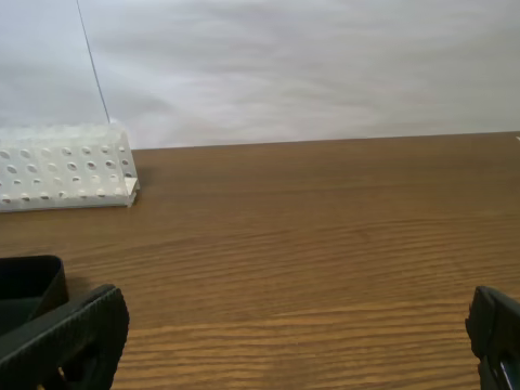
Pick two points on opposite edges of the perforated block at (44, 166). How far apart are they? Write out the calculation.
True span: about 9.8 cm
Opposite edges: (42, 128), (47, 208)
Span in the image = sqrt((47 - 42)^2 + (208 - 128)^2) = 80 px
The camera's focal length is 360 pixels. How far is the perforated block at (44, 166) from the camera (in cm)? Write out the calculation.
Distance = focal length * true span / span in the image = 360 * 9.8 / 80 = 44.1 cm
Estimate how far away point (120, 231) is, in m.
0.415
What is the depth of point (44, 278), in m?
0.317
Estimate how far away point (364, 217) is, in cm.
44.6
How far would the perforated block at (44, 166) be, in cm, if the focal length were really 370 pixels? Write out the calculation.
Distance = focal length * true span / span in the image = 370 * 9.8 / 80 = 45.3 cm
